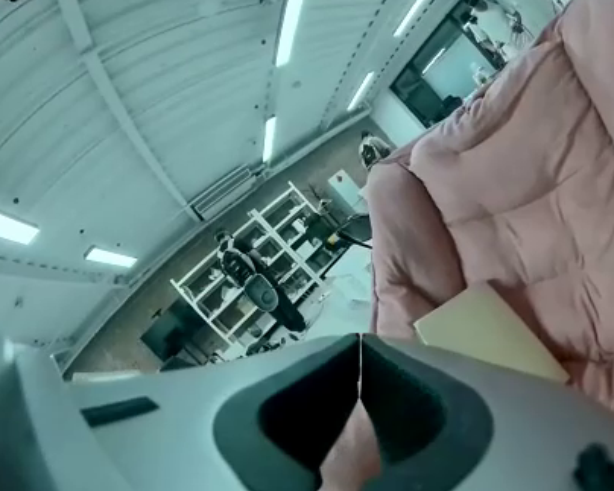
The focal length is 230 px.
- true distance the book at (493, 335) to the surface at (309, 250): 4.44 metres
- camera range to the book at (493, 335): 0.29 metres
- 3D distance between the surface at (319, 72) and the surface at (300, 262): 3.67 metres
- closer: the surface at (409, 326) or the surface at (309, 250): the surface at (409, 326)
- sensor-to-surface at (300, 262) distance: 4.65 metres
- the surface at (345, 313) z-depth: 2.46 metres
- foreground pick, the surface at (149, 146) vs the surface at (319, 72): the surface at (149, 146)
- 3D distance between the surface at (149, 146) and the surface at (409, 326): 3.41 metres
